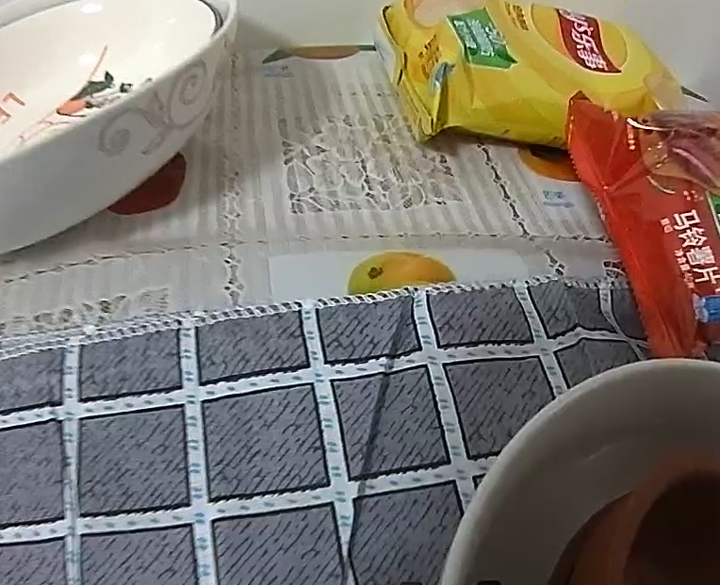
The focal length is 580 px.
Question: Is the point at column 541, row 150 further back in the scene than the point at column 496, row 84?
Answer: yes

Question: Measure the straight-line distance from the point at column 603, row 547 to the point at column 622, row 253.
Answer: 15 cm

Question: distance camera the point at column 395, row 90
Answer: 32 cm

